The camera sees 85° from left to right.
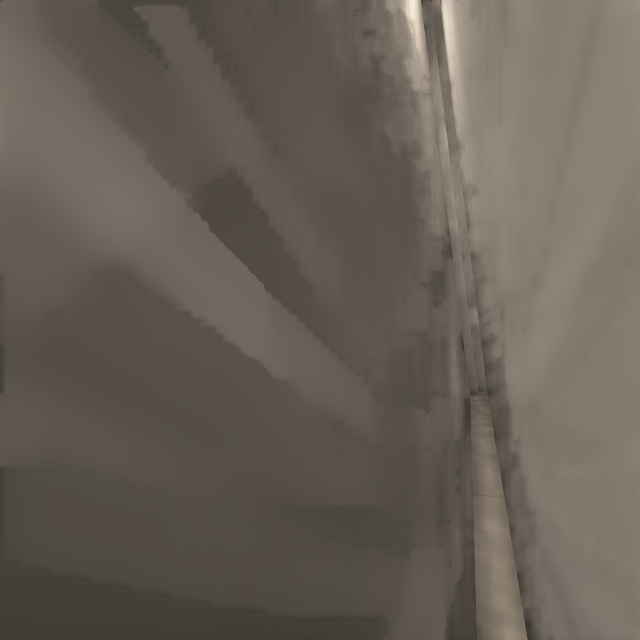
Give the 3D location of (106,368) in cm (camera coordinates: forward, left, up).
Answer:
(7.2, 4.4, -1.0)

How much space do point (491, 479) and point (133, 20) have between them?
5.123 ft

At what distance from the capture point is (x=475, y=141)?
18.55 inches

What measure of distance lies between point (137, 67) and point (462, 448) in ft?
3.696

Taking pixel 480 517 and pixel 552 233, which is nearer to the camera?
pixel 552 233

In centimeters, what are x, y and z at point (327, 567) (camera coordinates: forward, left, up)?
(15.3, -0.3, -10.9)

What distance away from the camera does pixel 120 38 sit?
85mm

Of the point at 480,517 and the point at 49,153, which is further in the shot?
the point at 480,517

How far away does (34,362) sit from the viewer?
0.199 ft

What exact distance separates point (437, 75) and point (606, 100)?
245.9 cm

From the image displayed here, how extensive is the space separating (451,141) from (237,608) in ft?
7.968

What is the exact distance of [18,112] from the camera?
63mm

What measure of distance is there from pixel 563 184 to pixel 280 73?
0.134 m

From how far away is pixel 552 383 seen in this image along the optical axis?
15.8 cm

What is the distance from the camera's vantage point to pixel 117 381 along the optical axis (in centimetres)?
7.4

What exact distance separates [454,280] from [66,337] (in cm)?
203.6

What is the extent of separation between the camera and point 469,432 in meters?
1.536

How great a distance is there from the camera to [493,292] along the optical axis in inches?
18.90

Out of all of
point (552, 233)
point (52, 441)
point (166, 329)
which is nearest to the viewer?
point (52, 441)

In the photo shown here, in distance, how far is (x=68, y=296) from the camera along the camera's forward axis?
0.067 meters

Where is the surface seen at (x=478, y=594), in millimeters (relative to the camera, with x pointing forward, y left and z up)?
(865, -394, -682)

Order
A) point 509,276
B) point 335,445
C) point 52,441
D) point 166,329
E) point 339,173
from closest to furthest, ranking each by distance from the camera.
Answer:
point 52,441, point 166,329, point 335,445, point 339,173, point 509,276

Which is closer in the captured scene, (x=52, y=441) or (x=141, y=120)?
(x=52, y=441)
